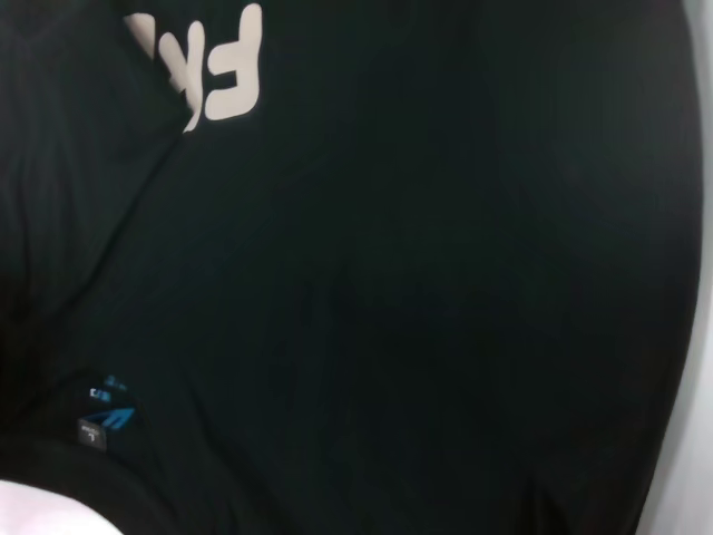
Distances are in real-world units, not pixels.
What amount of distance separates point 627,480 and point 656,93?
0.107 m

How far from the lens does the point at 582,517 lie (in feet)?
0.629

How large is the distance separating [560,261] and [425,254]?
1.85 inches

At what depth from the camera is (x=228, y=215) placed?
0.289m

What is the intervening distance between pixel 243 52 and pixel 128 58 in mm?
77

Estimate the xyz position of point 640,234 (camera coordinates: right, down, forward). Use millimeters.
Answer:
(77, -10, 190)

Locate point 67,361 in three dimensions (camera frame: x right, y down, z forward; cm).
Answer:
(-15.0, 4.7, 34.7)

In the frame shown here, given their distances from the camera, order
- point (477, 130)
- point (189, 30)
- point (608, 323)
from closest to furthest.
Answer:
point (608, 323)
point (477, 130)
point (189, 30)

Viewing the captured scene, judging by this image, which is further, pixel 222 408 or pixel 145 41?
pixel 145 41

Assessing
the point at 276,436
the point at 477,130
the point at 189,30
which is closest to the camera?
the point at 477,130

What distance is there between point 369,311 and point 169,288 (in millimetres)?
111

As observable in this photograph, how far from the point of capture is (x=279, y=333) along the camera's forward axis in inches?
10.45

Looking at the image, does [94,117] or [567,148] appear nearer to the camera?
[567,148]

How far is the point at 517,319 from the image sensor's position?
0.682ft

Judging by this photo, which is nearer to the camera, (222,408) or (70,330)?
(222,408)

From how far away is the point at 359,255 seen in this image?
246 mm

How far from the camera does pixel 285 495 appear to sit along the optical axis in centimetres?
25.5

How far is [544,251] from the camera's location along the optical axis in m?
0.205

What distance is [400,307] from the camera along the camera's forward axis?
0.233m

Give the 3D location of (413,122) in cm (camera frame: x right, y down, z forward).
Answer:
(1.8, -5.2, 23.7)

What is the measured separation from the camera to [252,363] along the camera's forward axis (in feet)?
0.892

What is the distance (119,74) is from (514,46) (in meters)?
0.210

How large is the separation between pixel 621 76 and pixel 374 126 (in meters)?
0.086
